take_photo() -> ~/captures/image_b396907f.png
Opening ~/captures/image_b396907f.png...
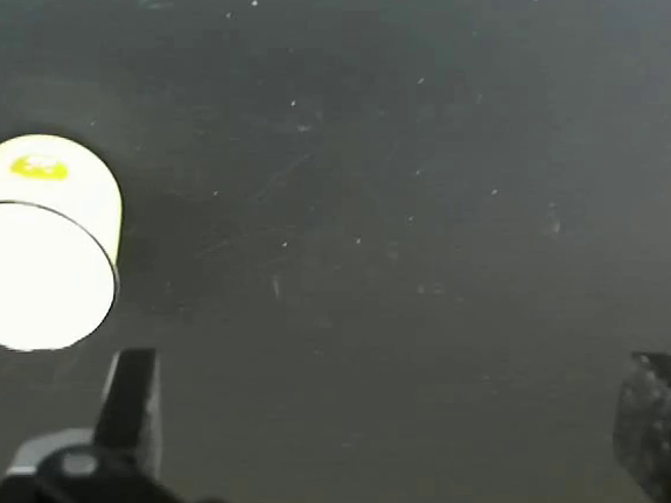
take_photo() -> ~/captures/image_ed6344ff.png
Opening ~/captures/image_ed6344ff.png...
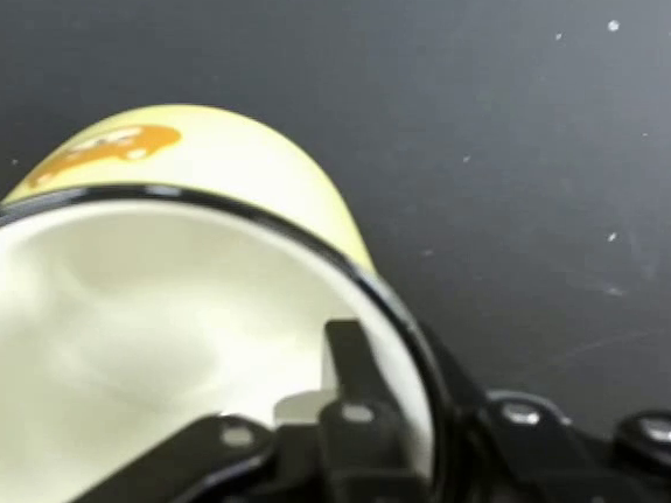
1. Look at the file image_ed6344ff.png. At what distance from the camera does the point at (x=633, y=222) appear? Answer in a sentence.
The scene depth at the point at (x=633, y=222) is 26.4 centimeters.
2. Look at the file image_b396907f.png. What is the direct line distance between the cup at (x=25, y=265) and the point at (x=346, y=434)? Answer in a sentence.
The 3D distance between the cup at (x=25, y=265) and the point at (x=346, y=434) comes to 30.5 centimeters.
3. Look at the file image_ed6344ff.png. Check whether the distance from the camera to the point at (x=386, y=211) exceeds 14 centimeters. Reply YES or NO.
YES
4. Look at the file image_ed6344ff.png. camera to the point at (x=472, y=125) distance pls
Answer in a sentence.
Looking through the camera, the point at (x=472, y=125) is about 25.3 centimeters away.
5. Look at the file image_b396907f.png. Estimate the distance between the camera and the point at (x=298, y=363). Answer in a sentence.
The camera is separated from the point at (x=298, y=363) by 59.1 centimeters.
